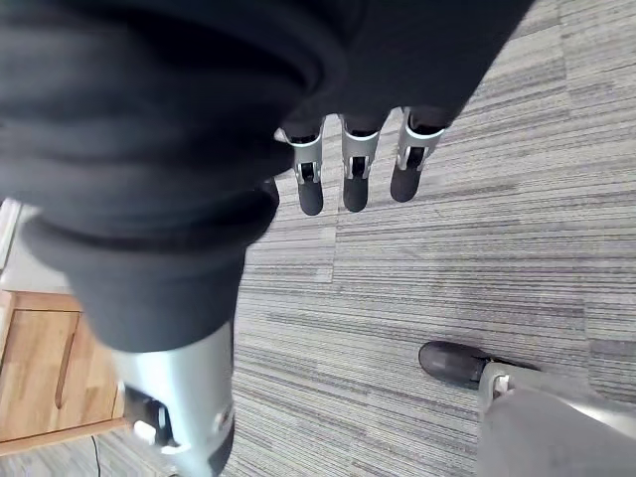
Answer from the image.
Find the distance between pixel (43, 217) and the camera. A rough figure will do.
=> About 57 mm.
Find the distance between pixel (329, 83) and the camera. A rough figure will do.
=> About 66 mm.
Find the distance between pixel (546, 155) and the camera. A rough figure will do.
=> About 484 mm.
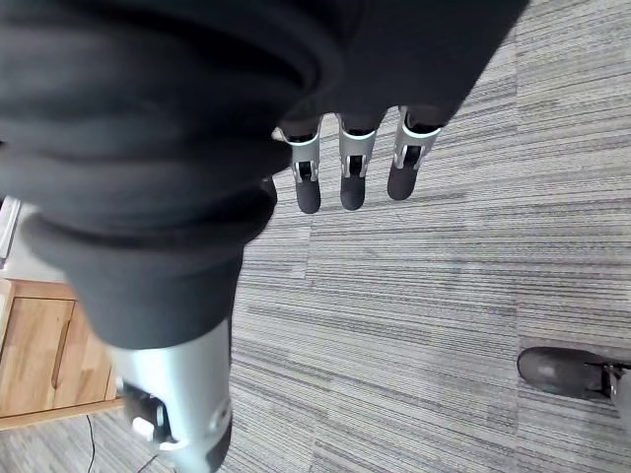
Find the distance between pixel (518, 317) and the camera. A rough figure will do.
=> About 483 mm.
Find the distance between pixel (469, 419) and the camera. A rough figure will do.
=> About 501 mm.
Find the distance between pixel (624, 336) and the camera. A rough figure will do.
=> About 417 mm.
